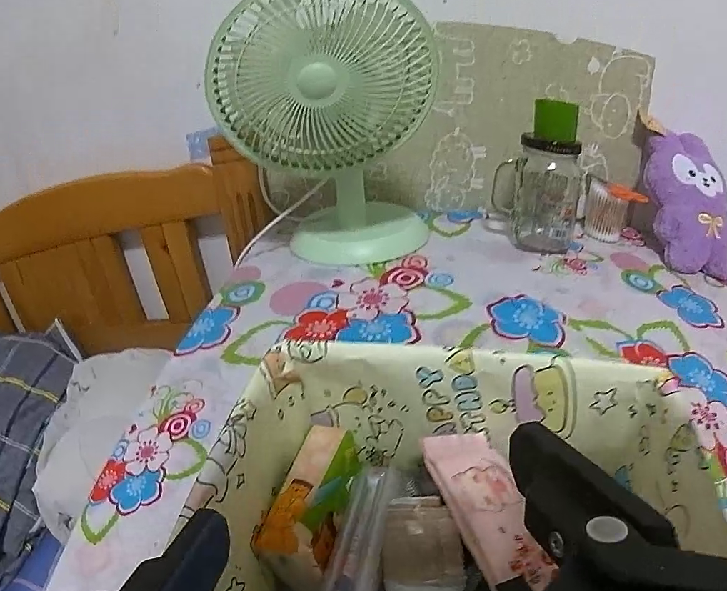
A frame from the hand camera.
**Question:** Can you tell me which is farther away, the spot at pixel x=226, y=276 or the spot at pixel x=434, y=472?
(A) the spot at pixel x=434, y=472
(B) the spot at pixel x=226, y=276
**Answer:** B

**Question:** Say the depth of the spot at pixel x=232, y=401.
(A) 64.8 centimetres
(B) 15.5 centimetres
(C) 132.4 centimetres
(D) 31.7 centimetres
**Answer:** D

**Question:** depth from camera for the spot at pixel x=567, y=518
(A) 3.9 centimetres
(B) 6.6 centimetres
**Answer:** B

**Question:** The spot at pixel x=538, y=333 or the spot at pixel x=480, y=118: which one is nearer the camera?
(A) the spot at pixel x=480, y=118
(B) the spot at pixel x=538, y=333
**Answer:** B

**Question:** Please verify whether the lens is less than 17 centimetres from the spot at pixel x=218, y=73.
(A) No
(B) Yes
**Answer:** A

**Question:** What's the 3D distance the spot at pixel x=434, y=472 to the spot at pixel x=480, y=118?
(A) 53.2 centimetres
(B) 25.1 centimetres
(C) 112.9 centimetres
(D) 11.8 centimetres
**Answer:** A

